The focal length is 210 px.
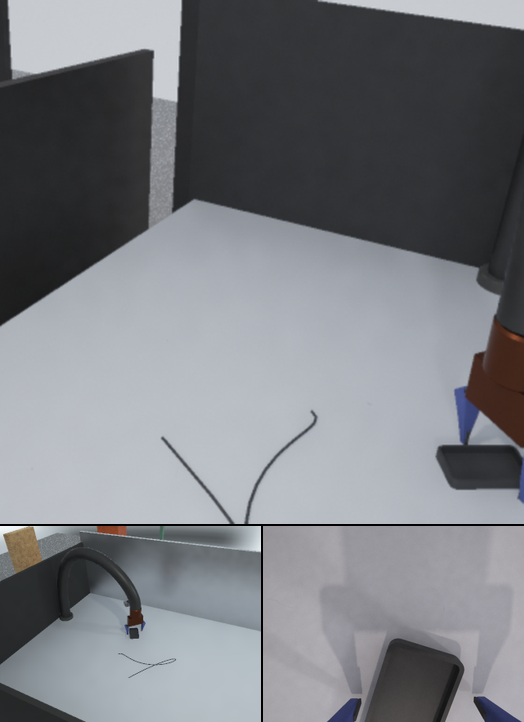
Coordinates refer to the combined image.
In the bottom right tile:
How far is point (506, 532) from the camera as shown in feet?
0.448

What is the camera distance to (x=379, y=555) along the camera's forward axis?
0.471 ft

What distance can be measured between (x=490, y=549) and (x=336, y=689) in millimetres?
148

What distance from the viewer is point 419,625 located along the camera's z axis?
0.150 metres

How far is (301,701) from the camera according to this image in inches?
6.48

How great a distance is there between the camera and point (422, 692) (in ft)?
0.509

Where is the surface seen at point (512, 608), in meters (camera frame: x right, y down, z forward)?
(0.083, -0.011, 0.145)

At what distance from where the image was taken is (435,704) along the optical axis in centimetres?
15.6

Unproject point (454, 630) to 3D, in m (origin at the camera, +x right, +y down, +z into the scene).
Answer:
(0.043, 0.004, 0.149)

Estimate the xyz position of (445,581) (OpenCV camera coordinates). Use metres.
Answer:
(0.036, -0.029, 0.144)

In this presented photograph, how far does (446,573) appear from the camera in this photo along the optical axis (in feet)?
0.469

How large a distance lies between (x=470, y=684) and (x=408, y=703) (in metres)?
0.049

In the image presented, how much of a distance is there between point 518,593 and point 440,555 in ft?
0.197

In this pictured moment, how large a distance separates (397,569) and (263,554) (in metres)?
0.090

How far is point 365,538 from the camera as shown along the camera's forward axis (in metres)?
0.142

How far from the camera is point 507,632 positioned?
0.484 feet

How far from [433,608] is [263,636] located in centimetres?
12.3
